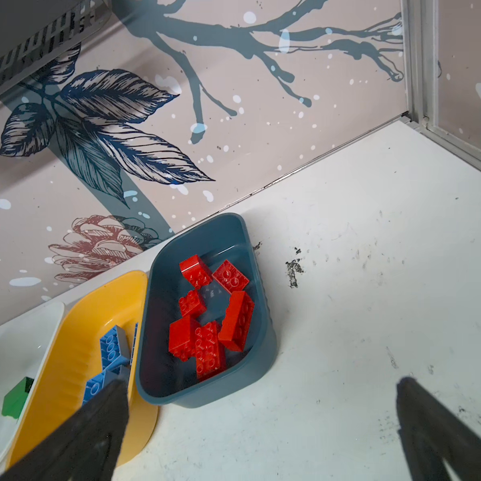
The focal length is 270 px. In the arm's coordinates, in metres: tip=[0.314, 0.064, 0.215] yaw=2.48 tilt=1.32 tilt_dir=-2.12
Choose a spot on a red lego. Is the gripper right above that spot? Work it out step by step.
Red lego: pixel (233, 336)
Where the gripper would land: (363, 480)
Error right in the image ~ -0.110 m
Error up in the image ~ 0.127 m
Image right, in the arm's axes = (cos(yaw), sin(yaw)) = (cos(2.48), sin(2.48)) = (-0.789, 0.614)
Image up, in the arm's axes = (-sin(yaw), cos(yaw)) = (-0.614, -0.789)
Move = error right * image right + error up * image up = -0.110 * (-0.789, 0.614) + 0.127 * (-0.614, -0.789) = (0.009, -0.168) m
Target = tip + move = (0.314, 0.064) + (0.009, -0.168) = (0.323, -0.104) m
Distance to move = sqrt(0.009**2 + (-0.168)**2) = 0.168 m
Lined up (within 0.02 m)? 0.168 >= 0.02, so no
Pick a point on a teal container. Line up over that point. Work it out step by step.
Teal container: pixel (219, 241)
Where the gripper would land: (363, 480)
Error right in the image ~ -0.148 m
Error up in the image ~ 0.298 m
Image right, in the arm's axes = (cos(yaw), sin(yaw)) = (cos(2.48), sin(2.48)) = (-0.789, 0.614)
Image up, in the arm's axes = (-sin(yaw), cos(yaw)) = (-0.614, -0.789)
Move = error right * image right + error up * image up = -0.148 * (-0.789, 0.614) + 0.298 * (-0.614, -0.789) = (-0.066, -0.326) m
Target = tip + move = (0.314, 0.064) + (-0.066, -0.326) = (0.248, -0.262) m
Distance to move = sqrt((-0.066)**2 + (-0.326)**2) = 0.333 m
Lined up already (within 0.02 m)? 0.333 >= 0.02, so no
